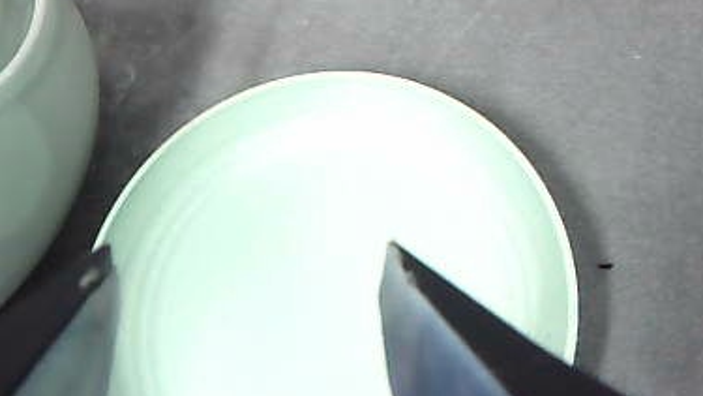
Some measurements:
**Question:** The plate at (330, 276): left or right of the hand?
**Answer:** Right for the plate at (330, 276).

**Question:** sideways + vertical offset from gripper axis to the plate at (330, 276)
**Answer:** Go 3.4 cm right and 12.2 cm down.

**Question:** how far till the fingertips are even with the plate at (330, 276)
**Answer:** The plate at (330, 276): 18.5 cm.

